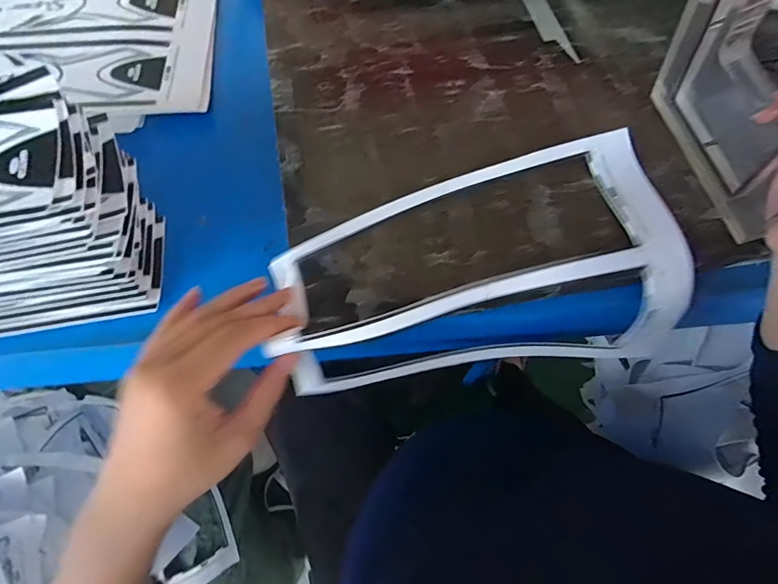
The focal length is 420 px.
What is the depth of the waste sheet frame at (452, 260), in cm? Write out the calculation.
Endpoints: (275, 283), (685, 237)
Physical span ≈ 35.3 cm
Span in pixels = √((685 - 275)² + (283 - 237)²) = 413 px
Distance = focal length × physical span / span in pixels = 420 × 35.3 / 413 = 35.9 cm
